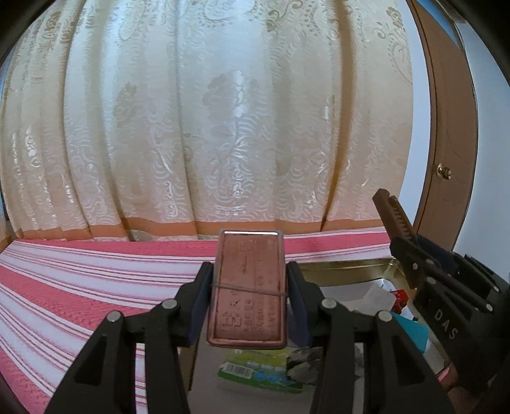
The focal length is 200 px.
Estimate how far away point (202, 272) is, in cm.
10.4
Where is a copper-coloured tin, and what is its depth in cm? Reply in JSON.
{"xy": [248, 301], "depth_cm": 9.8}
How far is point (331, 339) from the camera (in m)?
0.056
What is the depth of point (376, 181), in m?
0.381
